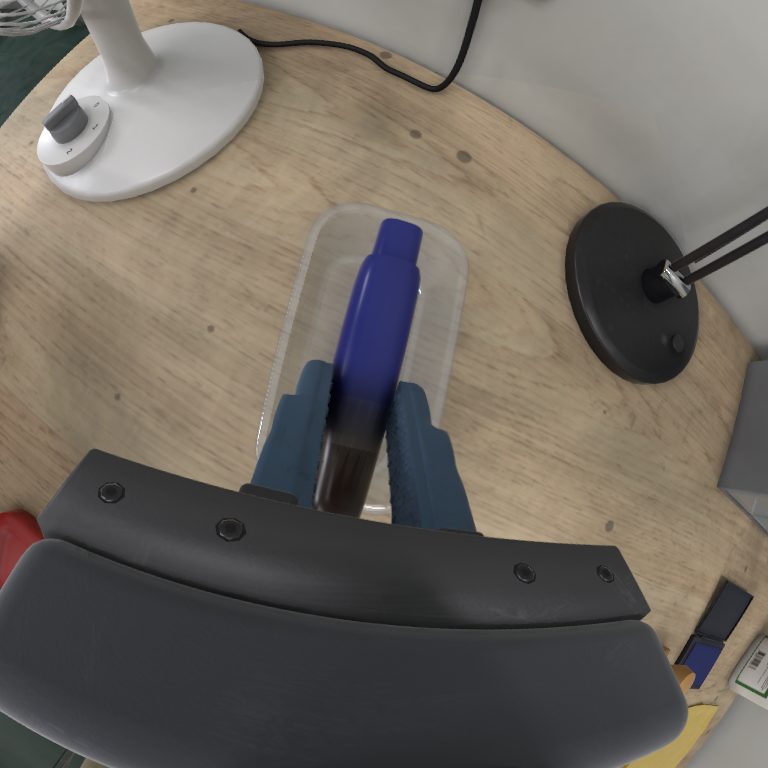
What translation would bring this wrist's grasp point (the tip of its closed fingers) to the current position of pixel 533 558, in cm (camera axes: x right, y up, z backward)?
(3.7, -2.9, 8.6)

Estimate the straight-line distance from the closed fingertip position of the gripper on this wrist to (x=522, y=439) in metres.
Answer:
0.169

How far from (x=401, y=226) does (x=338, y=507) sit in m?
0.113

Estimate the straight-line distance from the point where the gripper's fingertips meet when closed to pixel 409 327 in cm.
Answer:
3.2

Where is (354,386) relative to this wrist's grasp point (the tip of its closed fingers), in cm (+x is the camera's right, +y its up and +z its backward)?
(-0.2, 0.3, 0.9)

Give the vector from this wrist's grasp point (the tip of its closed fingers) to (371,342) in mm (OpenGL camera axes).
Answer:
(4, 19, 7)

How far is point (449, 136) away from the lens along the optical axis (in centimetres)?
28.3

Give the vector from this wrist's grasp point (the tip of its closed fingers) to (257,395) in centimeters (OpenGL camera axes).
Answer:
(-7.2, -0.4, -9.4)

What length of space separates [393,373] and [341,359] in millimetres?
20

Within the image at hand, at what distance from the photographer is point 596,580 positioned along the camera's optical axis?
0.210 feet

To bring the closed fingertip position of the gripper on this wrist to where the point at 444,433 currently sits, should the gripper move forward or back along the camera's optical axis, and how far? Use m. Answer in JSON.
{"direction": "back", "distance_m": 0.029}

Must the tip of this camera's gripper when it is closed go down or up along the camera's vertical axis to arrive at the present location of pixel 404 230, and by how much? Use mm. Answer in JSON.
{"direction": "up", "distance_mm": 66}

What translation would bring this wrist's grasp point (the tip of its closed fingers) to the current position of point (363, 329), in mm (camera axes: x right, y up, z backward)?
(1, 24, 7)

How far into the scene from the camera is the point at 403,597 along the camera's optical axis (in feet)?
0.174

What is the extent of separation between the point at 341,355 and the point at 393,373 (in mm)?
20

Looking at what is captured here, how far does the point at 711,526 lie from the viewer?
1.031 ft

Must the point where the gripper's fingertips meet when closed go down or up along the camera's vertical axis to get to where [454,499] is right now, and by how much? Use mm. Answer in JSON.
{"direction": "down", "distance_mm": 25}

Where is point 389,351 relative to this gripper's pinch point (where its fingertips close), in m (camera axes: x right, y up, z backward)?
(0.011, 0.016, 0.006)

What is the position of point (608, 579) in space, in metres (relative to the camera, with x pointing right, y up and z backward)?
(0.045, -0.039, -0.064)

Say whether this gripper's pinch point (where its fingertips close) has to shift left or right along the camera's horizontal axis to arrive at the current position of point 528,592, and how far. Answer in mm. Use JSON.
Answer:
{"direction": "right", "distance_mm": 34}
